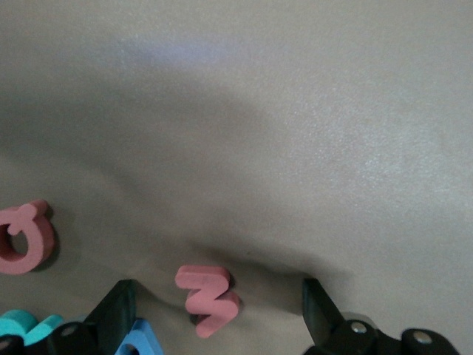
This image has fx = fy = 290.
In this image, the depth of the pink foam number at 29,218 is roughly 13 cm.
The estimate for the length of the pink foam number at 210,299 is 3 cm.
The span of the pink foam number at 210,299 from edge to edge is 2 cm.
